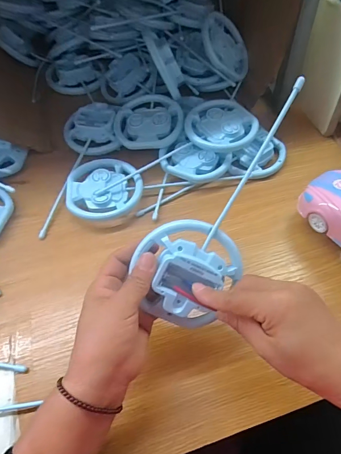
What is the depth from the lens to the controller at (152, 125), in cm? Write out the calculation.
Edge pixels: (113, 122), (183, 122)
Real size parallel to the image plane ~ 10.8 cm
Size in the image = 183 - 113 = 70 px
Focal length ~ 330 px
Distance = focal length * real size / size in the image = 330 * 10.8 / 70 = 50.9 cm
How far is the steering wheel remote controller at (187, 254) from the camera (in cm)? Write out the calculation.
Edge pixels: (300, 76), (157, 317)
Real size parallel to the image plane ~ 24.8 cm
Size in the image = sqrt((300 - 157)**2 + (317 - 76)**2) = 280 px
Distance = focal length * real size / size in the image = 330 * 24.8 / 280 = 29.2 cm
